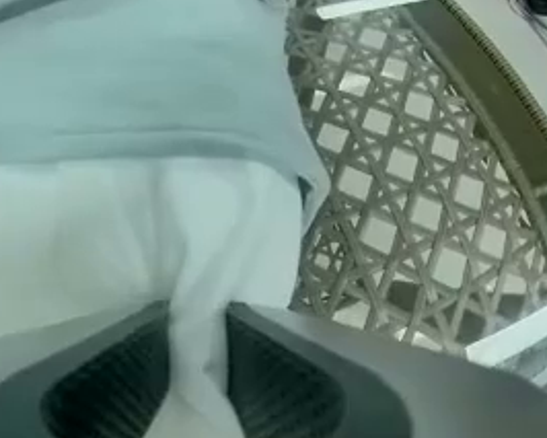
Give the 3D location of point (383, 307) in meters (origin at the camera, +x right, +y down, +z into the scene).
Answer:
(0.079, 0.064, 0.229)

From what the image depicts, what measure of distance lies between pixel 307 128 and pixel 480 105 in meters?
0.166

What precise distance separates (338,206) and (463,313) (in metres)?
0.124

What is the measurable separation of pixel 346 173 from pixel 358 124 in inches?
1.89

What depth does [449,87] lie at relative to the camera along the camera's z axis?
26.9cm

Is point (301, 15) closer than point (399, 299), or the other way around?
point (399, 299)

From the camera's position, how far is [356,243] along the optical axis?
24.0 centimetres

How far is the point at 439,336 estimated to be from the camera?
22.2 cm

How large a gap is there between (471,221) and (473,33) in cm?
19.8

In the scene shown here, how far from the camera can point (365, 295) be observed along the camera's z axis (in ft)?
0.760

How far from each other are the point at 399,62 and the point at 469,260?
0.611ft

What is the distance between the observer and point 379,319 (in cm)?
22.7

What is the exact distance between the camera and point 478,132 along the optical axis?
0.844 ft

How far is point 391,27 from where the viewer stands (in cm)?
28.7

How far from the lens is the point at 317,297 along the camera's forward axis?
0.233 metres

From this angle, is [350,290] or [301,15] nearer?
[350,290]

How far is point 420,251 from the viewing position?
23.7cm

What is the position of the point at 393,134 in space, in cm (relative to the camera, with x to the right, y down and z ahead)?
(10.5, -6.8, 26.0)

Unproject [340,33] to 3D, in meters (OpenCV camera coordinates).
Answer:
(0.077, -0.186, 0.288)

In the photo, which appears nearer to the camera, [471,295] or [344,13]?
[471,295]

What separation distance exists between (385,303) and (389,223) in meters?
0.059
